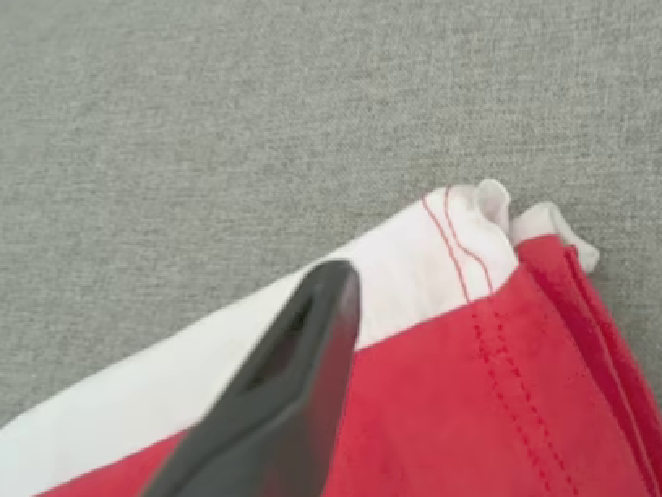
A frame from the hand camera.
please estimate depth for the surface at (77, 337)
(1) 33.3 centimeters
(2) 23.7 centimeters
(2) 23.7 centimeters
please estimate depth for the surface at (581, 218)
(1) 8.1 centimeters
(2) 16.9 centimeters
(2) 16.9 centimeters
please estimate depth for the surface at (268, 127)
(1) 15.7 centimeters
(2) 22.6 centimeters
(2) 22.6 centimeters
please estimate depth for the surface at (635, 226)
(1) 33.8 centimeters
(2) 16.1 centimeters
(2) 16.1 centimeters
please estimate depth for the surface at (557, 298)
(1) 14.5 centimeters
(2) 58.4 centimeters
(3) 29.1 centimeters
(1) 14.5 centimeters
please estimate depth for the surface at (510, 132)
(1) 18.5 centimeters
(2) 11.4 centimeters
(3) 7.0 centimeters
(1) 18.5 centimeters
